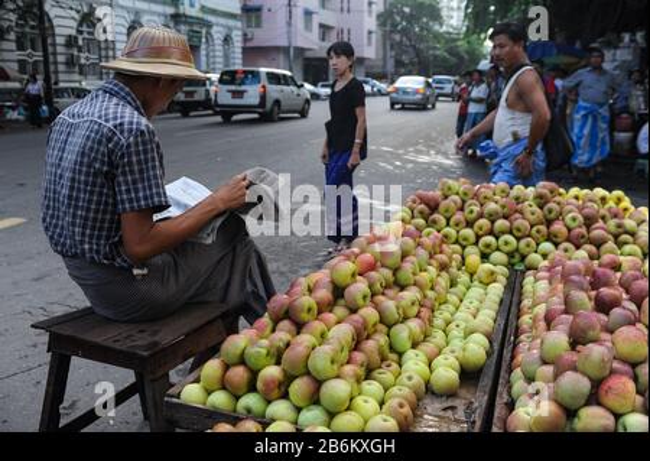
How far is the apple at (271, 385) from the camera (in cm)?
214.6
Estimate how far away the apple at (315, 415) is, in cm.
207.0
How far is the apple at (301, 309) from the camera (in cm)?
241.0
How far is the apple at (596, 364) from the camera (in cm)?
189.6
